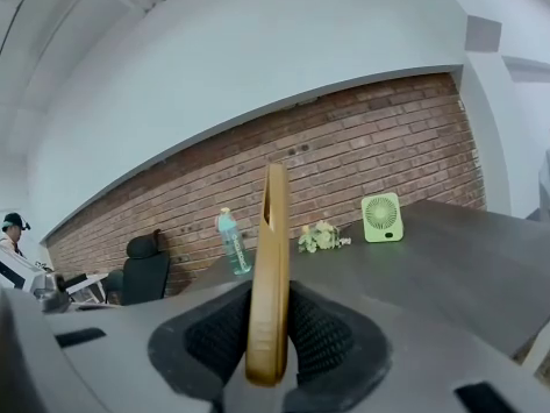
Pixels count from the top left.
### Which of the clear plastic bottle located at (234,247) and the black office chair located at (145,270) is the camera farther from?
black office chair

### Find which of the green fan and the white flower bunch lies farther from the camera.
white flower bunch

